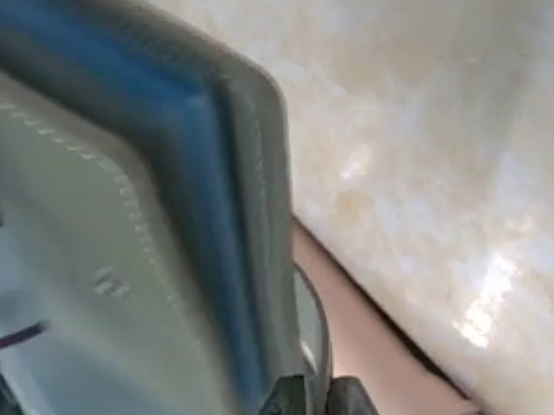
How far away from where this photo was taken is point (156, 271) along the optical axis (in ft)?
0.446

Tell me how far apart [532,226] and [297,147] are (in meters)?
0.120

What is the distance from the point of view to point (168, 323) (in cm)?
14.9

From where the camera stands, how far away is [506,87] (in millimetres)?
236

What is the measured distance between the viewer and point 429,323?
298mm

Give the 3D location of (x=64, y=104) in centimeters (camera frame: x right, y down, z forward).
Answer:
(-3.2, -1.5, 12.9)

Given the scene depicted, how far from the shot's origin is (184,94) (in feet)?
0.397

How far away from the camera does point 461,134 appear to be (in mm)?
256

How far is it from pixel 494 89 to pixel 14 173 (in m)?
0.144

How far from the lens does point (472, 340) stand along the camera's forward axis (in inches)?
11.04

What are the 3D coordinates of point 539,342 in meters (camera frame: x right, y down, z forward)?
(0.085, 0.043, 0.252)

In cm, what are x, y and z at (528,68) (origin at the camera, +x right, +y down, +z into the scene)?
(7.1, -3.9, 22.7)

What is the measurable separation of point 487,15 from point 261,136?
5.23 inches

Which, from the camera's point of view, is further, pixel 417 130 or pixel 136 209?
pixel 417 130

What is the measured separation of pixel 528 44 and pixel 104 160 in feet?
0.472

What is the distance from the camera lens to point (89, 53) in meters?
0.129

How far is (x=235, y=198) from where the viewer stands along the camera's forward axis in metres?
0.127

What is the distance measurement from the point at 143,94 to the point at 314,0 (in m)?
0.188

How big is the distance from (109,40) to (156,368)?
0.073m
